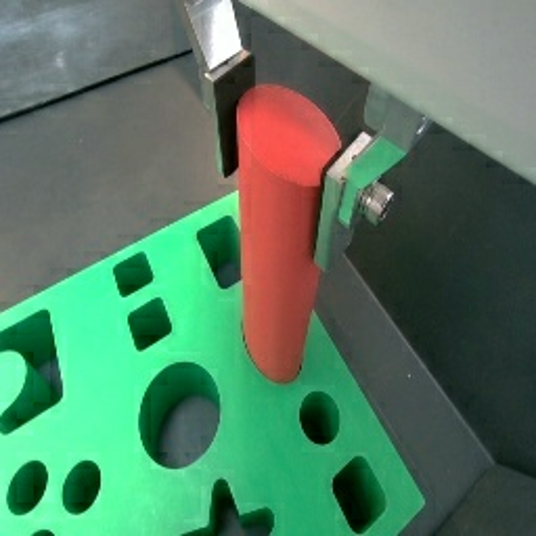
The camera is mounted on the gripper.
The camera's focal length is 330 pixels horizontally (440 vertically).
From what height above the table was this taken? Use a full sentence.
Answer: The lens's height over the table is 10.5 in.
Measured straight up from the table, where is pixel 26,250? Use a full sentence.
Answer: Pixel 26,250 is 0.0 in above the table.
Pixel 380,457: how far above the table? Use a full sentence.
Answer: Relative to the table, the height of pixel 380,457 is 1.9 in.
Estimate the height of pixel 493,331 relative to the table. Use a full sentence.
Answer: Relative to the table, the height of pixel 493,331 is 2.4 in.
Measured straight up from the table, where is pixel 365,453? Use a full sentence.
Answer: Measured up from the table, pixel 365,453 is at 1.9 in.
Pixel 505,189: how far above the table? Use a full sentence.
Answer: Pixel 505,189 is 4.9 in above the table.
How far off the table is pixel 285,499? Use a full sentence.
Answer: Pixel 285,499 is 1.9 in above the table.
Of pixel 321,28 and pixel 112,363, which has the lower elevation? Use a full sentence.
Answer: The one that's lower is pixel 112,363.
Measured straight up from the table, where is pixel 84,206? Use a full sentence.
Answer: Measured up from the table, pixel 84,206 is at 0.0 in.
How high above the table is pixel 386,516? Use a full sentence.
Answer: Measured up from the table, pixel 386,516 is at 1.9 in.
